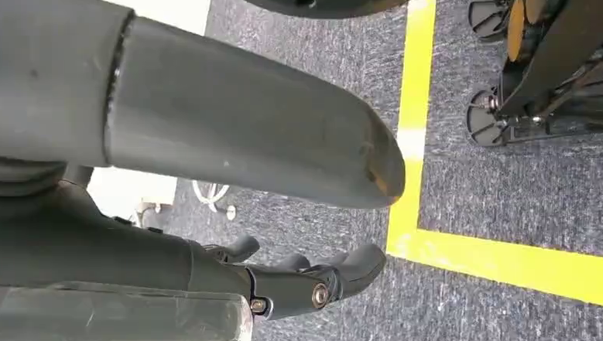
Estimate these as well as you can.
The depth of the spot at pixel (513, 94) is 0.411 metres.
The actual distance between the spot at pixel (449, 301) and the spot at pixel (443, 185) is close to 0.208 metres.
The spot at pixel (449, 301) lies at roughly 0.596 metres from the camera.
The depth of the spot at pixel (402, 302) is 0.659 metres.
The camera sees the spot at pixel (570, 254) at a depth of 0.488 metres.
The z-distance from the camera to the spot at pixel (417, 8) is 0.738 metres.
